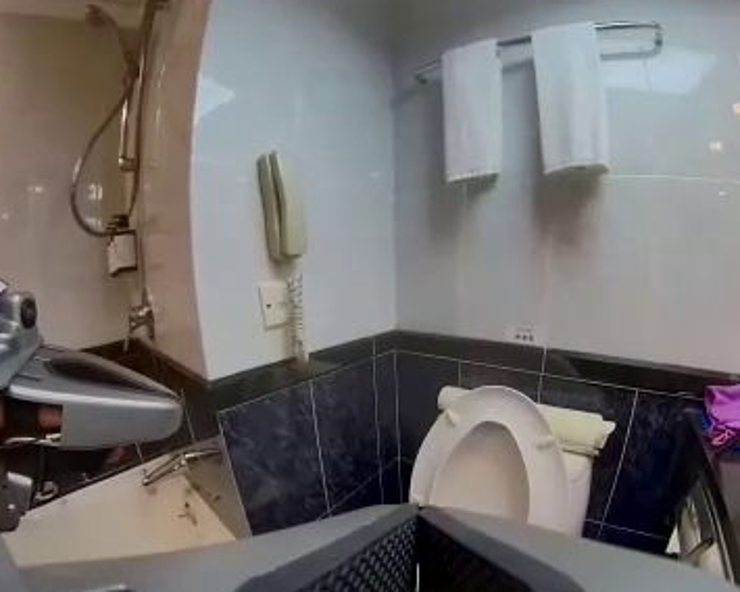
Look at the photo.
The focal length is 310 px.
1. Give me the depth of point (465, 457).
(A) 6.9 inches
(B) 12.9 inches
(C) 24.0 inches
(C)
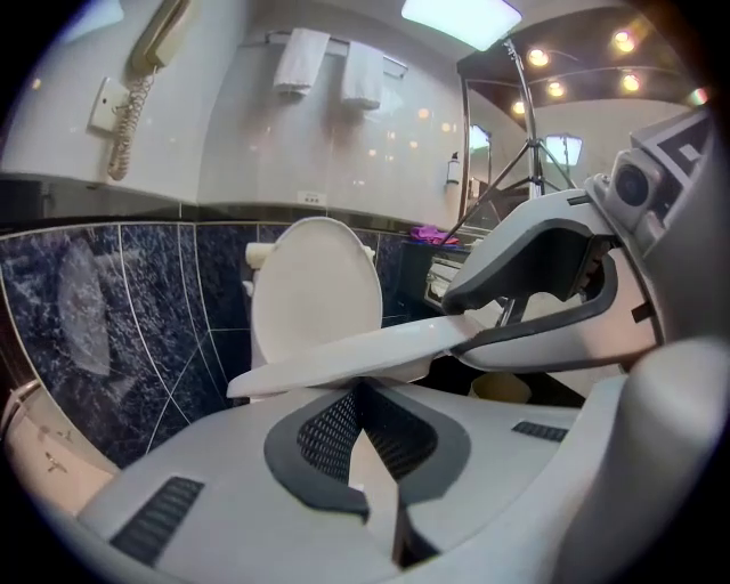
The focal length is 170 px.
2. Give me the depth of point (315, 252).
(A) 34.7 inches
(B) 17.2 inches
(B)
